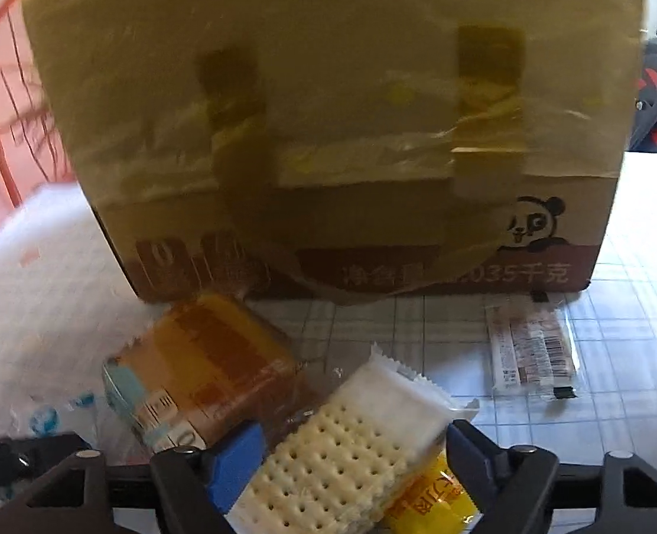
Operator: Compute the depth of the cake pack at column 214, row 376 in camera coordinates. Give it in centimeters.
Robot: 17.4cm
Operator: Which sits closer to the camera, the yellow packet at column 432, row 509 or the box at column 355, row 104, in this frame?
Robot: the yellow packet
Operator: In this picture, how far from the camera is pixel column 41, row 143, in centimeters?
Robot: 52.3cm
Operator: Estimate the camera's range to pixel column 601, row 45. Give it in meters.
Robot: 0.144m
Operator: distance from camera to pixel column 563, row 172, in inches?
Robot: 7.3in
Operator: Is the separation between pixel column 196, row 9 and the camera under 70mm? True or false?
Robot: false
